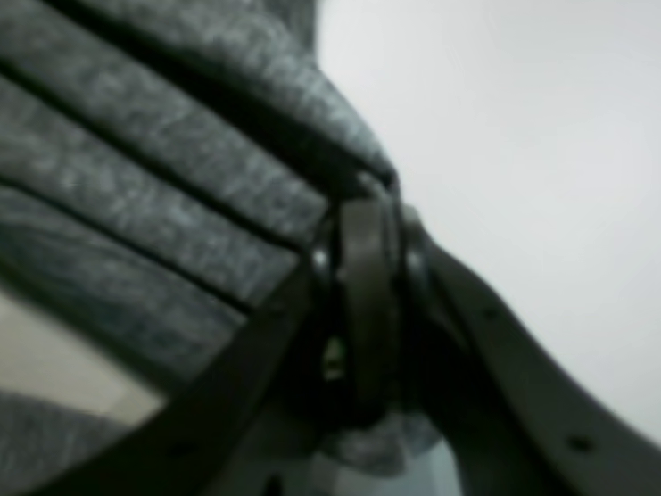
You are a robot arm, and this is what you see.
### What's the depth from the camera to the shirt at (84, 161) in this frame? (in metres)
Around 0.127 metres.

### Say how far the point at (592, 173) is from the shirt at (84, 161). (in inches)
The distance is about 5.4 inches.

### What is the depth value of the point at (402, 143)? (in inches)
Around 5.6 inches.

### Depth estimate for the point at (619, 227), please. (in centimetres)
It's 13.8 centimetres away.

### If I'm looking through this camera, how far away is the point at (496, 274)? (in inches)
5.4 inches.

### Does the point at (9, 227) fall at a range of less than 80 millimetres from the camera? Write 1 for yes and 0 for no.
0

